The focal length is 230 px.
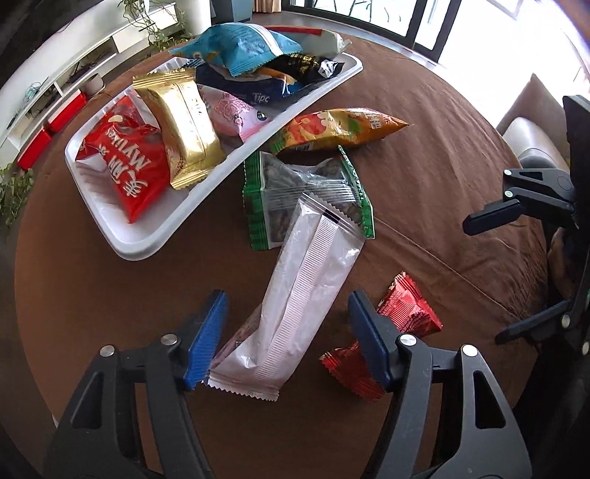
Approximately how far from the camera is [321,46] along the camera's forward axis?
0.164m

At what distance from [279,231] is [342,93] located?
0.167 m

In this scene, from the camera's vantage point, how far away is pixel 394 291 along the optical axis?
11.9 centimetres

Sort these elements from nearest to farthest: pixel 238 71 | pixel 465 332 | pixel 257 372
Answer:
pixel 257 372, pixel 465 332, pixel 238 71

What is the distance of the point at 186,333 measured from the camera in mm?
75

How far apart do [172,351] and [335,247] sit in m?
0.086

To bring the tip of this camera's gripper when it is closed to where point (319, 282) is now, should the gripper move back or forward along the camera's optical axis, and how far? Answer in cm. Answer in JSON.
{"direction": "back", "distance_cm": 2.6}

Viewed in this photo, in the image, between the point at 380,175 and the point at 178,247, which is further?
the point at 380,175

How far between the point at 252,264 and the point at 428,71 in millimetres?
409

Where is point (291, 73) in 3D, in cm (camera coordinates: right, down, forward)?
(0.4, -15.4, 17.6)

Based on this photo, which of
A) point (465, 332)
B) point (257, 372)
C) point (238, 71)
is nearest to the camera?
point (257, 372)

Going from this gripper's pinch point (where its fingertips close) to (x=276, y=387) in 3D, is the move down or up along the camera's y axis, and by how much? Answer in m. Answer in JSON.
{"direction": "down", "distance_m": 0.044}

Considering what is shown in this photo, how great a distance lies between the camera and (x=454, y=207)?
0.151m

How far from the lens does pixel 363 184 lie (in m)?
0.153

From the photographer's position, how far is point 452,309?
122 mm

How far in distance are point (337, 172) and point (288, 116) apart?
5.1 centimetres

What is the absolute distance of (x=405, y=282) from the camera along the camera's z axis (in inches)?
4.84

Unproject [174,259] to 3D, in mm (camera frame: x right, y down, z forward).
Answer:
(-71, 14, 131)

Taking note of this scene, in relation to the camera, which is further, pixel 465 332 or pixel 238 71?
pixel 238 71

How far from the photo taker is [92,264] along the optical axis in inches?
4.97

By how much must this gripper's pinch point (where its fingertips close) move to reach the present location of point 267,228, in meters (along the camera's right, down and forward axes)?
(-0.011, -0.040, 0.002)

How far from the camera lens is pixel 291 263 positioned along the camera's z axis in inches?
3.90

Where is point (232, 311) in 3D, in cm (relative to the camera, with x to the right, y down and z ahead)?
(-3.1, 4.2, 12.1)

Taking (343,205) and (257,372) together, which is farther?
(343,205)

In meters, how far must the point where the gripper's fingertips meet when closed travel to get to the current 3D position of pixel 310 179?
0.070

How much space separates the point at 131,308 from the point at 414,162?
0.239 metres

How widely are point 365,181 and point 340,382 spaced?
0.439 ft
